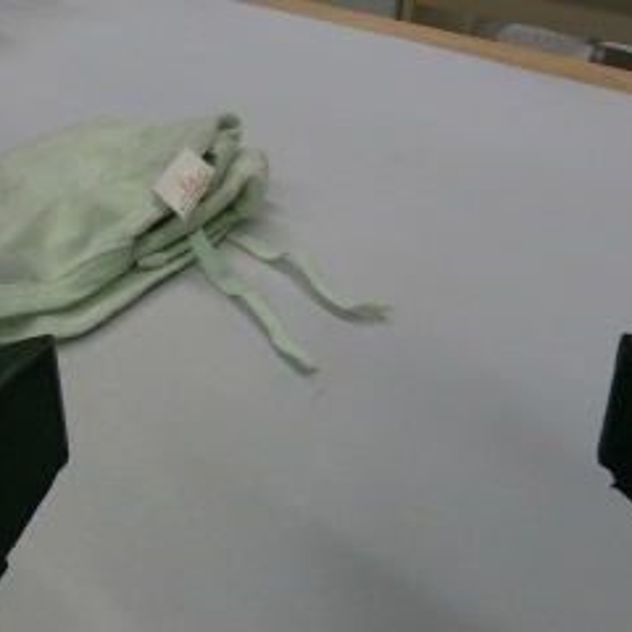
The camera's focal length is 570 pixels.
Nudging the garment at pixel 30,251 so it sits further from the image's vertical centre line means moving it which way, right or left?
left
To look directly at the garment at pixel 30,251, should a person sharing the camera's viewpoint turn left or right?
left
